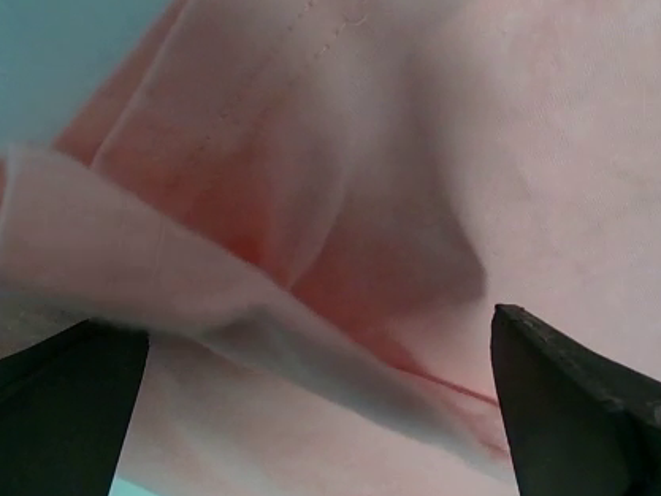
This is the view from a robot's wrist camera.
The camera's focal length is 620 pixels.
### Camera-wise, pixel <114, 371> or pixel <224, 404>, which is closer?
pixel <114, 371>

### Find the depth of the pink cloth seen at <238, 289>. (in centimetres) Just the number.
13.2

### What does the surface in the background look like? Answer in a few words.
A plain blue-green surface

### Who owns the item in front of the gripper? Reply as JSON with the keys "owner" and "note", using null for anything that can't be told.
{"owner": null, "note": "The photo doesn't show who owns it."}

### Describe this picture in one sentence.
A close-up of a folded, wrinkled pink cloth with visible stitching, with two dark gripper fingers at the lower left and right and a blue-green surface behind it.

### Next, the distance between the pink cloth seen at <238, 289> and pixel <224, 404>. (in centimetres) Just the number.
4.9

